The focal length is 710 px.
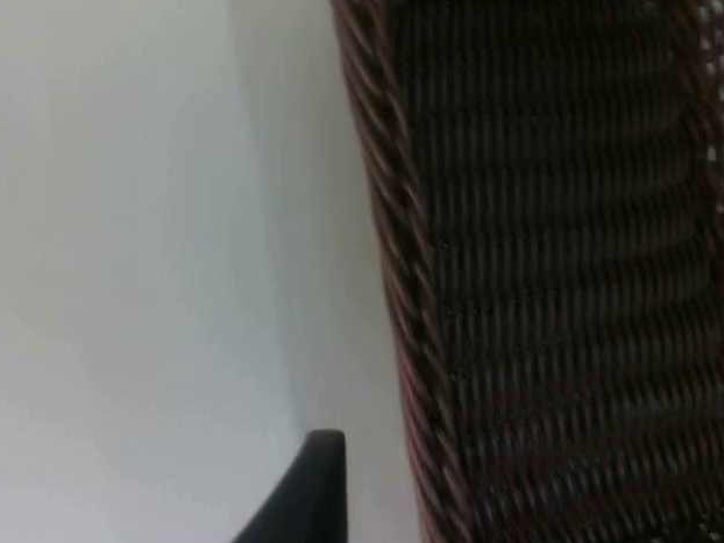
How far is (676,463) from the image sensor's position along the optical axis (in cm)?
28.7

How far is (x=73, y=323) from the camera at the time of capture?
0.25 metres

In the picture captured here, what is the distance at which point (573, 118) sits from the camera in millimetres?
294

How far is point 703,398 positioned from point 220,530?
19.9cm

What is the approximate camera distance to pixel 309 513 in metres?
0.12

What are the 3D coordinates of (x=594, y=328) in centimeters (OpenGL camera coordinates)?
(9.3, -2.3, -28.5)

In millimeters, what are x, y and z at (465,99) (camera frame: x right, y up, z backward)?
(41, 68, -283)

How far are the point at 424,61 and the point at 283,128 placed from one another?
61mm

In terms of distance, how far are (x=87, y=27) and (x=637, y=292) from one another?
0.768 feet

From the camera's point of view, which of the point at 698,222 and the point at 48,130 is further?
the point at 698,222

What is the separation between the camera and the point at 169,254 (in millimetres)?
259

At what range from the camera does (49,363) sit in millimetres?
245

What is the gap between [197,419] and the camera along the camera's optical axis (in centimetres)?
25.4

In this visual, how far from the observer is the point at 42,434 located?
24.2 cm

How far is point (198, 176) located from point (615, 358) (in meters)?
0.18

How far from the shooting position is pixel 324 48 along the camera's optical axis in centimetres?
28.2

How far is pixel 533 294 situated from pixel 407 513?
0.10m

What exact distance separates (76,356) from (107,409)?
0.02 m

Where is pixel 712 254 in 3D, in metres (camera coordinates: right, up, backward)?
(0.149, 0.007, -0.304)

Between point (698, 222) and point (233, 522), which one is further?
point (698, 222)
